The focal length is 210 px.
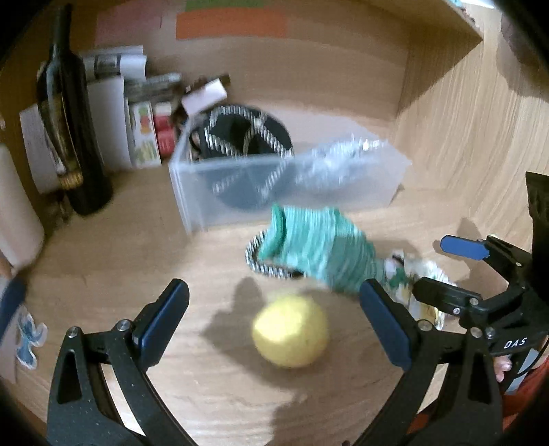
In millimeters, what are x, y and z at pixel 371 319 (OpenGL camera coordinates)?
(47, -47, -87)

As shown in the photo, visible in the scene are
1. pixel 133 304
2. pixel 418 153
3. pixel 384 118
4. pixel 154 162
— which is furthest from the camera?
pixel 384 118

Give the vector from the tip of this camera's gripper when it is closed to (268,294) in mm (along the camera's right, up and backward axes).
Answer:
(-5, -22, -28)

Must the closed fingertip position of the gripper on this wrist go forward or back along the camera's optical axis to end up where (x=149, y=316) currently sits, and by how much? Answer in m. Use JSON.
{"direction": "back", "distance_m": 0.061}

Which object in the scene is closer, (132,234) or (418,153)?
(132,234)

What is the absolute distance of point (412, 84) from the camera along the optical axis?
1.131 ft

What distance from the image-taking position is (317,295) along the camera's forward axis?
161 millimetres

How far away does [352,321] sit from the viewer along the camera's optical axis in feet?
0.47

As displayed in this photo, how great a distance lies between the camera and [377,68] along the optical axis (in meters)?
0.35

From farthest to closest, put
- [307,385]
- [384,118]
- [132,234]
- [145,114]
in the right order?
[384,118]
[145,114]
[132,234]
[307,385]

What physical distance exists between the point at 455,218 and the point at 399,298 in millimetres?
247

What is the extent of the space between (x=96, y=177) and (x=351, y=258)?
0.30 meters

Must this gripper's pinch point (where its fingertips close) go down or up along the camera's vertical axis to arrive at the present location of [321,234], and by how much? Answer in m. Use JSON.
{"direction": "up", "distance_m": 0.025}

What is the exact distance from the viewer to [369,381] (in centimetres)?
10.7

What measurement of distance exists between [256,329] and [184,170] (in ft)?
0.40

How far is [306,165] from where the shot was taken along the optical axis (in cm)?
17.8

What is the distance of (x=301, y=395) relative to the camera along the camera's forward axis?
10.2 cm

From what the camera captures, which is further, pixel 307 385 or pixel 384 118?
pixel 384 118

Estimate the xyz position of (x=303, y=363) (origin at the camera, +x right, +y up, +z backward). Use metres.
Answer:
(0.017, -0.083, -0.102)

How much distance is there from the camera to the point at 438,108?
0.30 metres

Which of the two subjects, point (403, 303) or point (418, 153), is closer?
point (403, 303)

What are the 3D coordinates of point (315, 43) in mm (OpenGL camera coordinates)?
(80, 351, -298)

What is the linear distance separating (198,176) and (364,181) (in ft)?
0.54

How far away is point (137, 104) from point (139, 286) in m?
0.24

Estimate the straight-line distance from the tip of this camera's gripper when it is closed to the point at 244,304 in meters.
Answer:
0.04

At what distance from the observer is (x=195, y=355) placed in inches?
4.59

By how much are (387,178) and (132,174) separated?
0.36 metres
